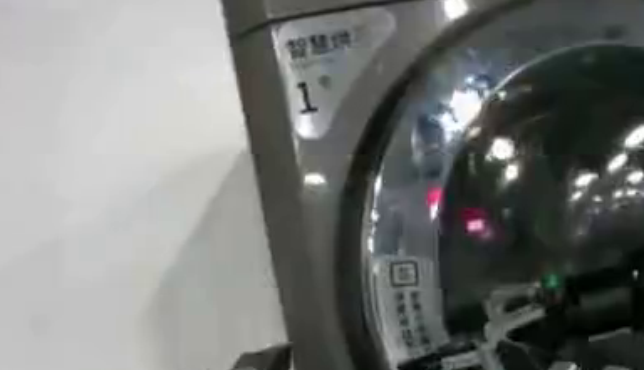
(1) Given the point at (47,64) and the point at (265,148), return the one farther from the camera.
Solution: point at (47,64)
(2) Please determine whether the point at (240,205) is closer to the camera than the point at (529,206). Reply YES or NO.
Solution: NO
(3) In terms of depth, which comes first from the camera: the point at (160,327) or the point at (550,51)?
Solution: point at (550,51)
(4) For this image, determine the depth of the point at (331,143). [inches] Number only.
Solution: 21.2
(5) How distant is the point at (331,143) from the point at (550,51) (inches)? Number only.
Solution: 9.4
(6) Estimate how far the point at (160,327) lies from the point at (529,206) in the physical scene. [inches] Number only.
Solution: 33.6
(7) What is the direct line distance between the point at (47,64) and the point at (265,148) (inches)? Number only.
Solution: 36.6
